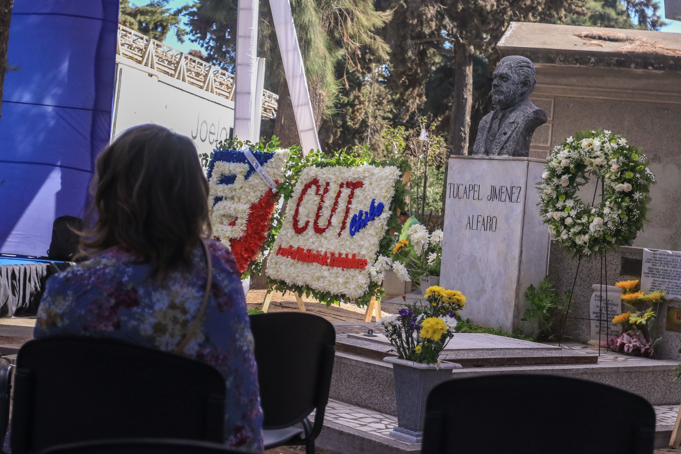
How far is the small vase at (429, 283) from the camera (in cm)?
930.5
